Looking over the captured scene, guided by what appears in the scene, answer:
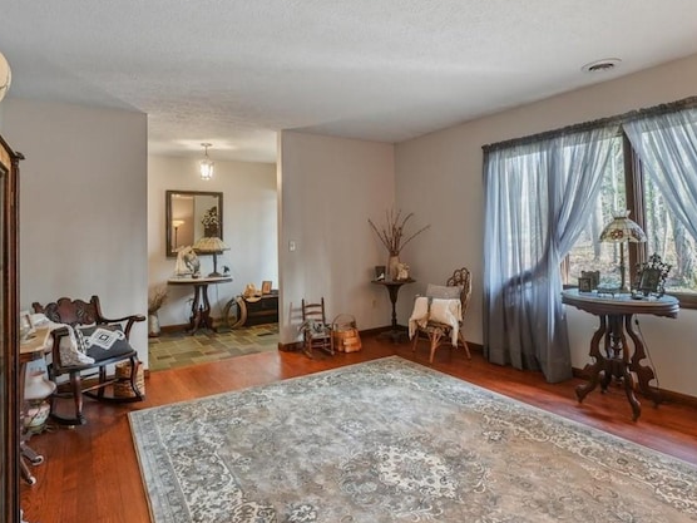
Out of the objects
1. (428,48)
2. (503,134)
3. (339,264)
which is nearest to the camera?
(428,48)

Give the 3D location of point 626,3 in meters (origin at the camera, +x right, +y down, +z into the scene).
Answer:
(1.49, -1.38, 2.23)

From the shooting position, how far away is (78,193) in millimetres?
3635

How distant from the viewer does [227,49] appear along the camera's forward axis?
8.69 feet

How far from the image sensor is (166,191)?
19.4 ft

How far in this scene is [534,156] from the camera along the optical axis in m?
3.85

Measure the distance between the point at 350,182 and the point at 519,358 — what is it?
2.82 m

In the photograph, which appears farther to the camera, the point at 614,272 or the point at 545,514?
the point at 614,272

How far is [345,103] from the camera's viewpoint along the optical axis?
3.81m

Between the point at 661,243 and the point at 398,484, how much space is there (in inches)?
107

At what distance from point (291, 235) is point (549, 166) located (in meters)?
2.72

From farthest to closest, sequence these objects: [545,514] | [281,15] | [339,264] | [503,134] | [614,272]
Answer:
1. [339,264]
2. [503,134]
3. [614,272]
4. [281,15]
5. [545,514]

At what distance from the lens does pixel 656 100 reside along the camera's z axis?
3.10 metres

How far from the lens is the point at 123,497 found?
2.02 m

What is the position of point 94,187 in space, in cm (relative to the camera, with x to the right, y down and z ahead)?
(-232, -67, 370)

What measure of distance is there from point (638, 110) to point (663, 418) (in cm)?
223

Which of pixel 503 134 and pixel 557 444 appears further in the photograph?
pixel 503 134

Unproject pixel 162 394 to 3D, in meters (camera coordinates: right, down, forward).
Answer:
(-1.55, 1.10, 3.38)

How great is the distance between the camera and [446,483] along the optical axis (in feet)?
6.83

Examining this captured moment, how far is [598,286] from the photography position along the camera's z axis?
330 cm

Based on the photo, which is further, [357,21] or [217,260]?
[217,260]

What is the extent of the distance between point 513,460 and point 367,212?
3.61 metres

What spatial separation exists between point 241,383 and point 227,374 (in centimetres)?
31
